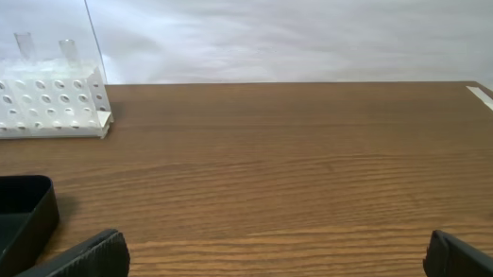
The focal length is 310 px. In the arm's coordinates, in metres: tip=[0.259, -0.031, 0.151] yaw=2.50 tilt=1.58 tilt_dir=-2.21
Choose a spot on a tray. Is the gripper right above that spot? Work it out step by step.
Tray: pixel (13, 213)
Where the gripper would land: below the picture
Error right in the picture ~ -0.266 m
Error up in the picture ~ 0.139 m
Picture right, in the arm's axes = (cos(yaw), sin(yaw)) = (cos(2.50), sin(2.50)) = (-0.801, 0.598)
Picture up, in the arm's axes = (-sin(yaw), cos(yaw)) = (-0.598, -0.801)
Move = error right * picture right + error up * picture up = -0.266 * (-0.801, 0.598) + 0.139 * (-0.598, -0.801) = (0.130, -0.270) m
Target = tip + move = (0.259, -0.031) + (0.130, -0.270) = (0.389, -0.301) m
Distance to move = sqrt(0.130**2 + (-0.270)**2) = 0.300 m
Lined up (within 0.02 m)? 0.300 >= 0.02, so no
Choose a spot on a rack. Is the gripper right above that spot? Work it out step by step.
Rack: pixel (40, 104)
Where the gripper would land: below the picture
Error right in the picture ~ -0.321 m
Error up in the picture ~ 0.279 m
Picture right, in the arm's axes = (cos(yaw), sin(yaw)) = (cos(2.50), sin(2.50)) = (-0.801, 0.598)
Picture up, in the arm's axes = (-sin(yaw), cos(yaw)) = (-0.598, -0.801)
Move = error right * picture right + error up * picture up = -0.321 * (-0.801, 0.598) + 0.279 * (-0.598, -0.801) = (0.090, -0.415) m
Target = tip + move = (0.259, -0.031) + (0.090, -0.415) = (0.349, -0.446) m
Distance to move = sqrt(0.090**2 + (-0.415)**2) = 0.425 m
Lined up (within 0.02 m)? 0.425 >= 0.02, so no
